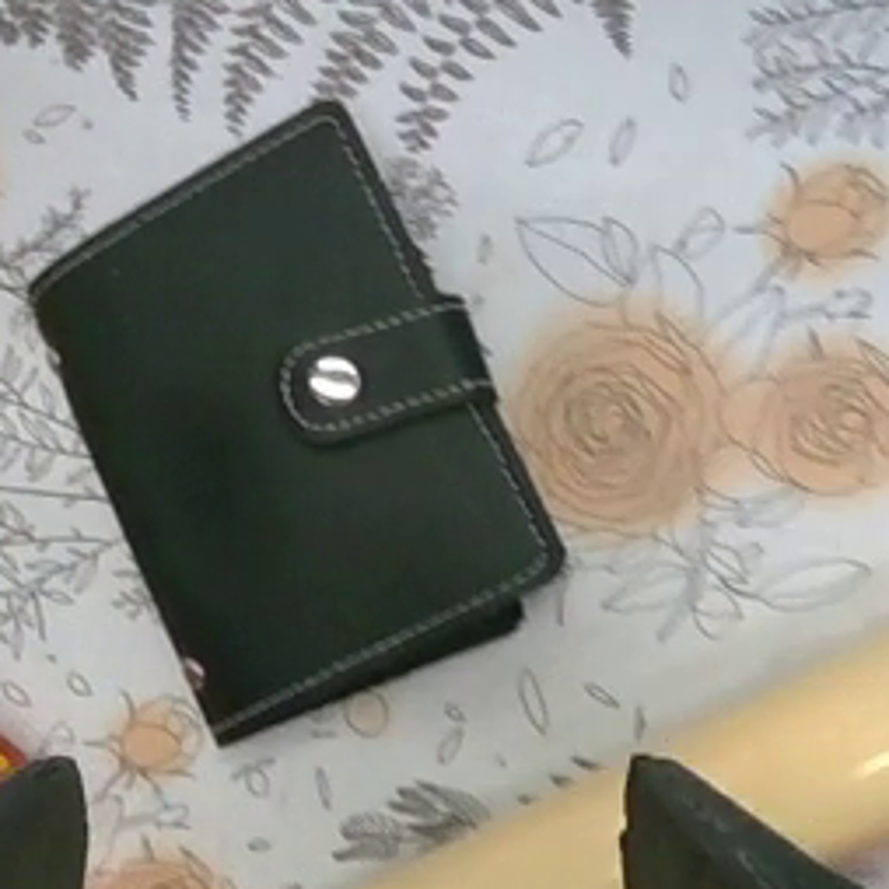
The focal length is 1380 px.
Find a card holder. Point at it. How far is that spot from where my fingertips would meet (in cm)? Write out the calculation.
Where the fingertips would meet: pixel (348, 795), depth: about 14.9 cm
Card holder: pixel (327, 502), depth: about 26.8 cm
Forward = object depth - fingertip depth = 26.8 - 14.9 = 11.9 cm
Right of the fingertips: about -0.5 cm
Down from the fingertips: about -4.1 cm
Total distance = sqrt(forward^2 + right^2 + down^2) = sqrt(11.9^2 + (-0.5)^2 + (-4.1)^2) = 12.6 cm
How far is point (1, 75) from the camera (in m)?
0.301
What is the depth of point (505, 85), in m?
0.274
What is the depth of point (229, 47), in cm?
28.8
